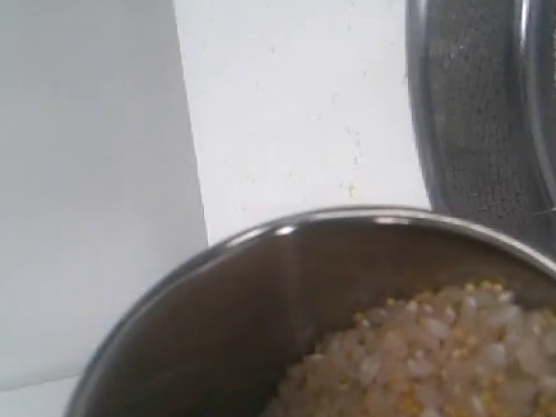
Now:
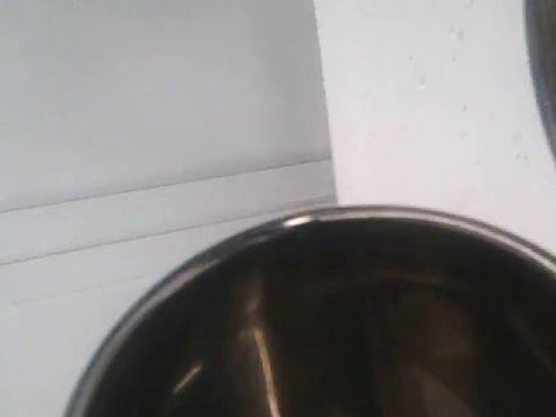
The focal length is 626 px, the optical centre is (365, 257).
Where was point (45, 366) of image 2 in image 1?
out of view
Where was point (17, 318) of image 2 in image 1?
out of view
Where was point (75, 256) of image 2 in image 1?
out of view
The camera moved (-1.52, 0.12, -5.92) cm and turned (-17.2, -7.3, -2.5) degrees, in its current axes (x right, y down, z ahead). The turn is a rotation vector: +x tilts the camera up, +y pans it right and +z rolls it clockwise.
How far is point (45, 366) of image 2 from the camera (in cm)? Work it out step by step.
Same point in image 1: out of view, so can't triangulate
Estimated depth ≈ 84.7 cm
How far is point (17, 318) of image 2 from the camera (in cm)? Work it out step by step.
Same point in image 1: out of view, so can't triangulate
Estimated depth ≈ 82.4 cm
